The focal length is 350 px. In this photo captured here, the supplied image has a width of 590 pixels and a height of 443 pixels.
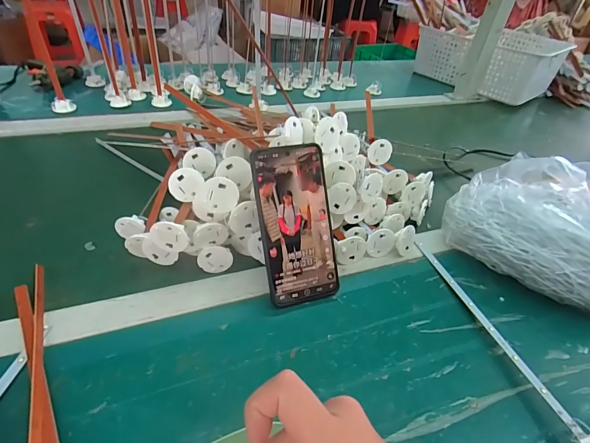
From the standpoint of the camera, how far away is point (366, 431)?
192 mm

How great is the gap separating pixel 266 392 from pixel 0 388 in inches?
9.89

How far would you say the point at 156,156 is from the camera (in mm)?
599

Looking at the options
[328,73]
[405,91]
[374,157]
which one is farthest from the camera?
[405,91]

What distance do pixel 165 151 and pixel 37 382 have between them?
406 millimetres

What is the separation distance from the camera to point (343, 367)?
0.329 m

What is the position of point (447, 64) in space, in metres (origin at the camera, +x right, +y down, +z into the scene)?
(0.436, -0.451, 1.003)

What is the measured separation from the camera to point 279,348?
335 millimetres

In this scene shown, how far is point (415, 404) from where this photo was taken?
1.022 ft

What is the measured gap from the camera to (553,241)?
15.53 inches

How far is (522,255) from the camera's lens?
0.396 meters

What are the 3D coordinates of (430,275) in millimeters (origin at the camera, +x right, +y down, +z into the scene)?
(165, 66, 427)

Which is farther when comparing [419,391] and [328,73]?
[328,73]

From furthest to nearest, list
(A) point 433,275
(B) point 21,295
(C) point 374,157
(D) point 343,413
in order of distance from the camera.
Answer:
1. (C) point 374,157
2. (A) point 433,275
3. (B) point 21,295
4. (D) point 343,413

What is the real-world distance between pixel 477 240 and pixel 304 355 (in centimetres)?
25.7

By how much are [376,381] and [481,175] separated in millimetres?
319

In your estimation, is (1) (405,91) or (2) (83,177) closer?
(2) (83,177)

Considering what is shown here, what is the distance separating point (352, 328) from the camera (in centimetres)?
36.1

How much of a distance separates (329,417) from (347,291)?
0.225 meters

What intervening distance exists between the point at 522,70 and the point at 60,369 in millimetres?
1092

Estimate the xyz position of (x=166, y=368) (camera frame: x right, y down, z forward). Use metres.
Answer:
(-0.114, 0.131, 0.312)

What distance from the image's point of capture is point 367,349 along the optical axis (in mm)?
344
